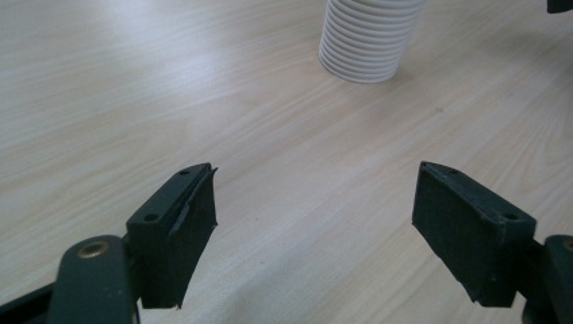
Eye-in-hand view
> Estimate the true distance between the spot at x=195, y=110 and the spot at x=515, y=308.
Approx. 22.0 cm
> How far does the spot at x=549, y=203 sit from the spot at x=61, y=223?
Approx. 29.3 cm
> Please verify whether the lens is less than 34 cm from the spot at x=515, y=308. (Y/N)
Y
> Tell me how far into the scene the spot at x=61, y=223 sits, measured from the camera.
Approx. 15.6 cm
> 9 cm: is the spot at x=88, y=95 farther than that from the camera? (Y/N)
Y
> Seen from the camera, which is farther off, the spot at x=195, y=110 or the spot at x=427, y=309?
The spot at x=195, y=110
